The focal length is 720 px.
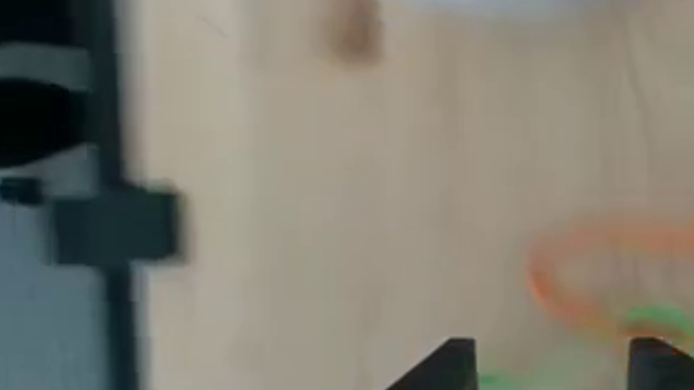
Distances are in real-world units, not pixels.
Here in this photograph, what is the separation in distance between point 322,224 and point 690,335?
11.0 cm

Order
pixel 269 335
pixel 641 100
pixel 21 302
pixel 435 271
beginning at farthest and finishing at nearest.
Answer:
pixel 21 302
pixel 269 335
pixel 435 271
pixel 641 100

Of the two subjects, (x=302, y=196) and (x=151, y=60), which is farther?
(x=151, y=60)

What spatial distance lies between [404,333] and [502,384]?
0.032m

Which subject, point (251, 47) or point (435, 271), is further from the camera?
point (251, 47)

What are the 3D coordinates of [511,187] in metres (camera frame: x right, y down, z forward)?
(0.046, -0.002, 0.196)

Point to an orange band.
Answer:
[675, 284]

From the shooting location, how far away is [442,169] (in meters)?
0.206

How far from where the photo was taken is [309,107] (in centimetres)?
22.3

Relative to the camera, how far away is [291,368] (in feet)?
0.726

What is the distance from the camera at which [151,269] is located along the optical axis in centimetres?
24.9

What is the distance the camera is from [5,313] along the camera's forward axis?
4.569ft

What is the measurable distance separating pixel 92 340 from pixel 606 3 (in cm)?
127.0

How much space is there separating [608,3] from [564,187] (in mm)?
50

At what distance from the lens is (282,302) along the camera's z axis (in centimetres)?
22.4

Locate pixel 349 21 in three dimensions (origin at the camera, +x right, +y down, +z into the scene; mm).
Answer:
(2, -51, 220)

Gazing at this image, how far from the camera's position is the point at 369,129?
0.216m

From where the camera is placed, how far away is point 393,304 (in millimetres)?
208
